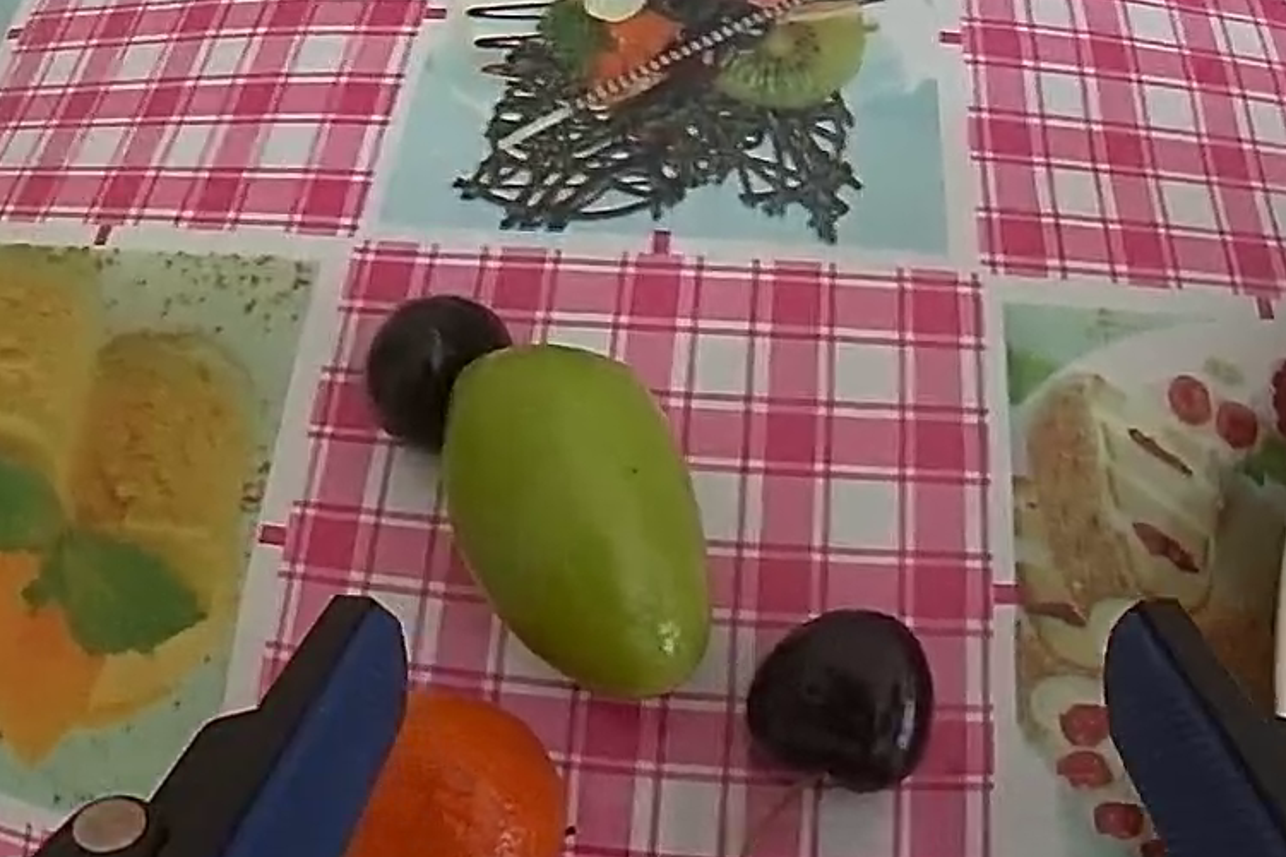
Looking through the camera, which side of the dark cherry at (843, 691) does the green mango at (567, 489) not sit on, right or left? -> right
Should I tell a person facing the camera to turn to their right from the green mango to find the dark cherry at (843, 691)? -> no
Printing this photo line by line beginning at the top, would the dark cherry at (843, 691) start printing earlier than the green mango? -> no
